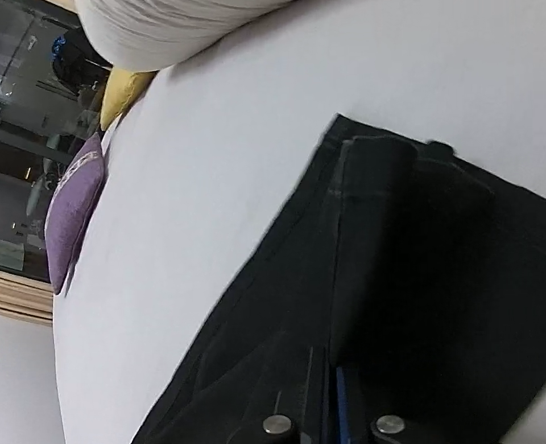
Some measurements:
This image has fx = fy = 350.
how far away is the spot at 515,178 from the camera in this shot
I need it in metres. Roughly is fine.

Roughly 0.13 m from the viewpoint.

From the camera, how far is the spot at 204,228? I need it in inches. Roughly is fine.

The depth is 13 in.

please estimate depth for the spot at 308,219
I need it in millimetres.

That's 226 mm.

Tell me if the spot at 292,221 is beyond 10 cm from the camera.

Yes.

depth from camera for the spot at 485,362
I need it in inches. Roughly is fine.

5 in.

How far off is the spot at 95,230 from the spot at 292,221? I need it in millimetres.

I get 767 mm.

